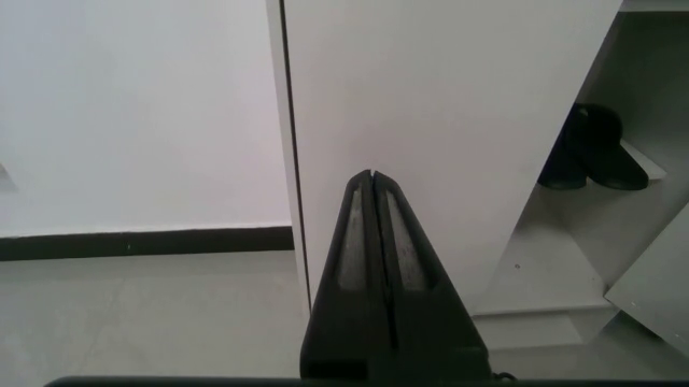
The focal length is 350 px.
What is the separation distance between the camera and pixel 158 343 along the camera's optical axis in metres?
0.612

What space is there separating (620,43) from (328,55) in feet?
1.690

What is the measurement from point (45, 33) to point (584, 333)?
94.3 centimetres

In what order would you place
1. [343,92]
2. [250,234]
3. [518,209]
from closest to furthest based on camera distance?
[343,92], [518,209], [250,234]

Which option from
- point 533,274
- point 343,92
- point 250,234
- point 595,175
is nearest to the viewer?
point 343,92

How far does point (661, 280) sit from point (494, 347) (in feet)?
0.873

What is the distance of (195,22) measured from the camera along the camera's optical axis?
46.9 cm

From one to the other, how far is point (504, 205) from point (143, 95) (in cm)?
52.0

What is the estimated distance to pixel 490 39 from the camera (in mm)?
243

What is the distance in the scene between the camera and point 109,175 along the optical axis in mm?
618

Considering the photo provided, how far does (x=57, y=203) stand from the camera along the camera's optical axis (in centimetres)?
65.1

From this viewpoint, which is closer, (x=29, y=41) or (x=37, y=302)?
(x=29, y=41)

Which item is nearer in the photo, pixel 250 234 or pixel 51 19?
pixel 51 19

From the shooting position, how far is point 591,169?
43.6cm

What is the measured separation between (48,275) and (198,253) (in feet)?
0.964

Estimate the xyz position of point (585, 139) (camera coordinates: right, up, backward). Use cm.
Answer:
(32.5, 7.8, -47.3)

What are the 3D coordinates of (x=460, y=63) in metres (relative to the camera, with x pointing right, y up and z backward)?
(0.083, 0.096, -0.253)

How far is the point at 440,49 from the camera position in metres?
0.245

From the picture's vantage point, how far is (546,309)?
1.737ft

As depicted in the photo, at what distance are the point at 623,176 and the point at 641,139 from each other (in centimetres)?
11.3

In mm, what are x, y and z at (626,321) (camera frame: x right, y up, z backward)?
(537, -238, -667)

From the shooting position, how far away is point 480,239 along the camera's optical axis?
0.382 meters

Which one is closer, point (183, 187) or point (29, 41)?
point (29, 41)
